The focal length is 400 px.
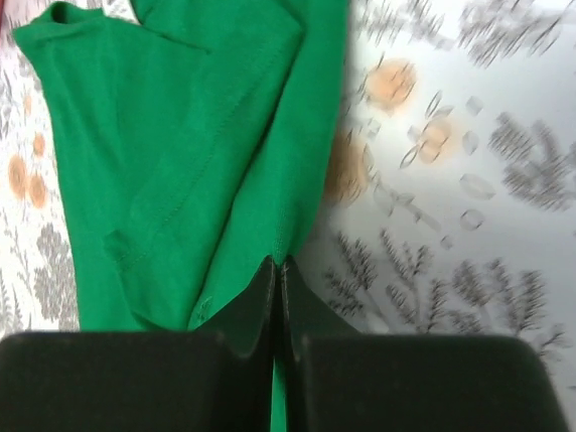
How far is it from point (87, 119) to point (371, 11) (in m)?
0.192

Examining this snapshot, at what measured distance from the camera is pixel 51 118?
0.276m

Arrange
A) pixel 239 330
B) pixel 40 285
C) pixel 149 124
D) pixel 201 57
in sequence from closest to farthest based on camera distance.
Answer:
pixel 239 330 < pixel 201 57 < pixel 149 124 < pixel 40 285

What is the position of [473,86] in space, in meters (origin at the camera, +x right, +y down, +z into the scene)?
(0.062, -0.043, 0.131)

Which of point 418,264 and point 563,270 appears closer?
point 563,270

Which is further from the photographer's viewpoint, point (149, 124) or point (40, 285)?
point (40, 285)

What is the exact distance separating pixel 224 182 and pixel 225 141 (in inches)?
0.75

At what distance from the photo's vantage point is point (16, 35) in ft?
0.881

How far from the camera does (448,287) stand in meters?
0.142

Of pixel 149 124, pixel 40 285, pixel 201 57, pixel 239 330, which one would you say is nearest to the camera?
pixel 239 330

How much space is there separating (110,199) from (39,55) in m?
0.123

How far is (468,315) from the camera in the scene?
13.9cm

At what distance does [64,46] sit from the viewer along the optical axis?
25.6cm

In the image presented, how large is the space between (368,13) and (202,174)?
101 millimetres

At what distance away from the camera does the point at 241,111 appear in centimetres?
17.5

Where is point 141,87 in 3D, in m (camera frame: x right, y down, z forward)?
(-0.081, -0.072, 0.217)

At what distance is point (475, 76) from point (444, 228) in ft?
0.171

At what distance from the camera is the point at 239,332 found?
0.077 m

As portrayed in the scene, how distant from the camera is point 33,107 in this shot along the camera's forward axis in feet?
1.039

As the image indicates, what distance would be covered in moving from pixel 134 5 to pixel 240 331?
0.691 ft

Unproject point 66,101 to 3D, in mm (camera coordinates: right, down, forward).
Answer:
(-149, -77, 262)

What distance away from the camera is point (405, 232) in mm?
149

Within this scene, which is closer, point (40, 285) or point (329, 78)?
point (329, 78)
